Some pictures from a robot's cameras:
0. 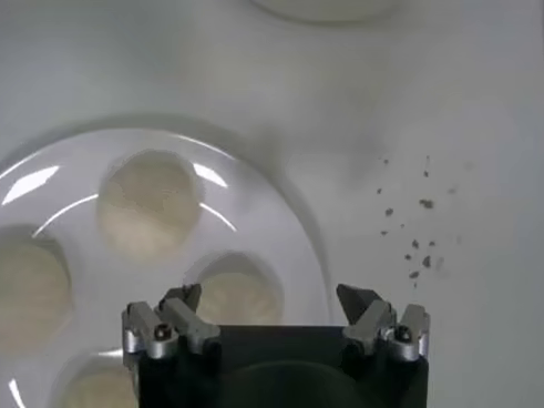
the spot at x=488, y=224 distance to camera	38 cm
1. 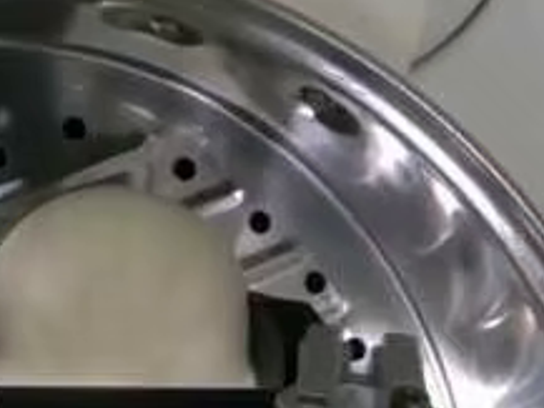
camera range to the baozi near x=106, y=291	23 cm
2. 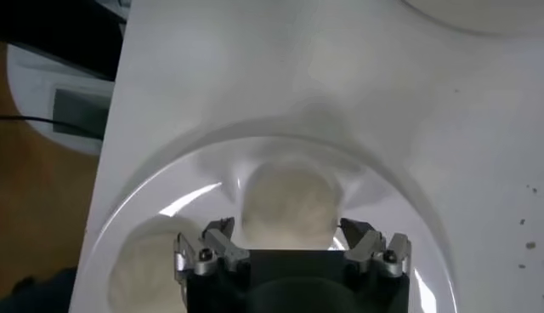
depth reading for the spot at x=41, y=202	104 cm
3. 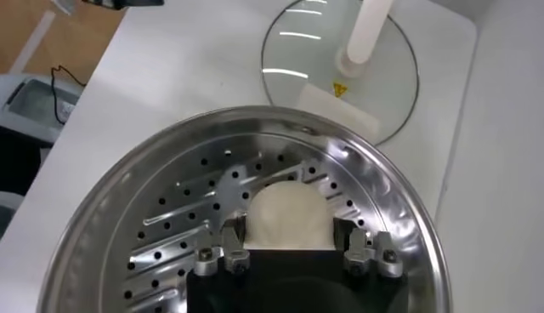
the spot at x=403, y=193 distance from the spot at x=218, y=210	17 cm
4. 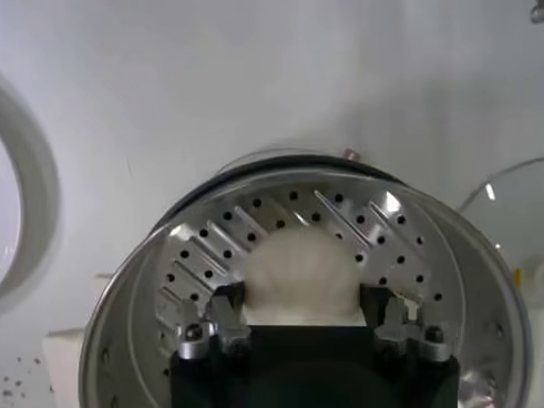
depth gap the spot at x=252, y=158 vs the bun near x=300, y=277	19 cm
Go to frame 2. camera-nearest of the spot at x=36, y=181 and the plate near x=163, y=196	the plate near x=163, y=196
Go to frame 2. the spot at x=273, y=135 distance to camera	26 cm
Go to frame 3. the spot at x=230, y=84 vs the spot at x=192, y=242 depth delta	19 cm
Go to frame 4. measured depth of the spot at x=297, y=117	41 cm
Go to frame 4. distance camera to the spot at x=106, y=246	43 cm
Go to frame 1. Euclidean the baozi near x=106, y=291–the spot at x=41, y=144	5 cm
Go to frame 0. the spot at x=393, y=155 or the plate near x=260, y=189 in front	the plate near x=260, y=189
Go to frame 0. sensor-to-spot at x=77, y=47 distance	32 cm
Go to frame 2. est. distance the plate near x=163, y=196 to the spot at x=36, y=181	113 cm
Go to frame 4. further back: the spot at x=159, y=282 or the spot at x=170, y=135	the spot at x=170, y=135
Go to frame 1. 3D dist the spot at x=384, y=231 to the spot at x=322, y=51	7 cm
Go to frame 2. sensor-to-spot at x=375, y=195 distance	23 cm
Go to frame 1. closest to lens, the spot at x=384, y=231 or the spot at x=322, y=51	the spot at x=322, y=51
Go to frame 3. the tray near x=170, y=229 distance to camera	26 cm
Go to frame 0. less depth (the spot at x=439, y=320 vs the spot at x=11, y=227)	the spot at x=11, y=227
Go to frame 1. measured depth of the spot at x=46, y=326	22 cm
